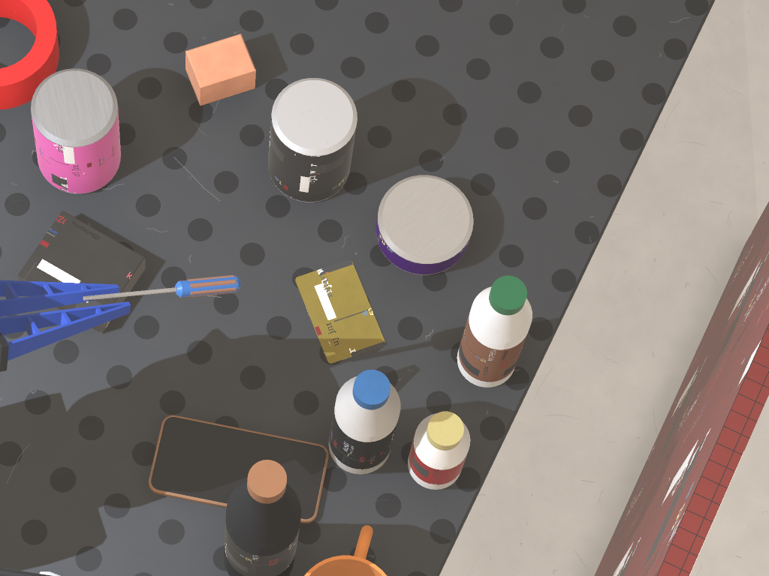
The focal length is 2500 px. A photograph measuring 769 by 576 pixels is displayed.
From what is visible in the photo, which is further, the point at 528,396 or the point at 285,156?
the point at 528,396

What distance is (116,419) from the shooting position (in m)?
2.153

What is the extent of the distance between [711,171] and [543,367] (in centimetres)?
33.0

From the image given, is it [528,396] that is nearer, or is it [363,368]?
[363,368]

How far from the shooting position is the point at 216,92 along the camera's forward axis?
225.0 centimetres

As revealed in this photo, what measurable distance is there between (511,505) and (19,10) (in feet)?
2.948

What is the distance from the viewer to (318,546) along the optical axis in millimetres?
2126

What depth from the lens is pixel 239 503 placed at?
196.3cm

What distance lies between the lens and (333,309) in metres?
2.203

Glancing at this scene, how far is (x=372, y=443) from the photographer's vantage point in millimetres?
2070

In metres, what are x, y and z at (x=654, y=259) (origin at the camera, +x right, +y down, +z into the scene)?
(0.319, -0.034, 2.959)

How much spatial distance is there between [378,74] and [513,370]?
1.017 feet

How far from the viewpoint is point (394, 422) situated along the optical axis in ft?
6.745

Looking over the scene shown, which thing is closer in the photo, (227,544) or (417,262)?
(227,544)

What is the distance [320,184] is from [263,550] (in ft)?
1.217

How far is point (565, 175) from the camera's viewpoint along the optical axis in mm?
2267

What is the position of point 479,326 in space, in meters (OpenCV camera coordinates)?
(0.079, 0.032, 2.079)

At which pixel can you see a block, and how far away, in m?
(220, 69), 2.235 m
